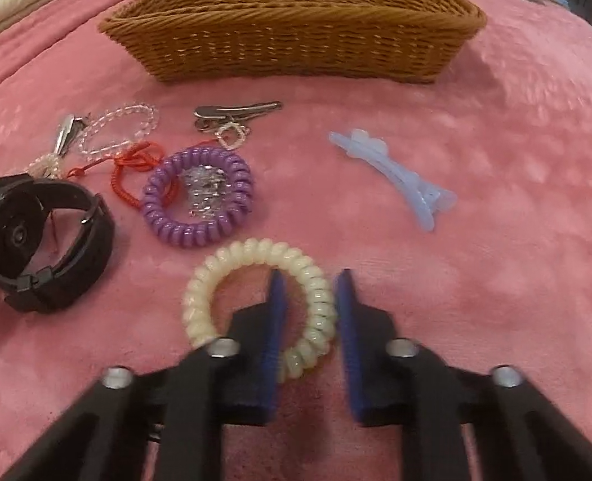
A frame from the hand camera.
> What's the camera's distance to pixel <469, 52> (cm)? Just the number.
26.8
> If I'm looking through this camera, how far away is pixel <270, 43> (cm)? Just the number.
20.4
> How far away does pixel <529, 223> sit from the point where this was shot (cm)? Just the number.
14.0
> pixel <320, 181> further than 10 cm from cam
yes
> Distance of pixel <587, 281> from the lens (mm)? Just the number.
117
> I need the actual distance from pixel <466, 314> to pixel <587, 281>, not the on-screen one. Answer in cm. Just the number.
6.9
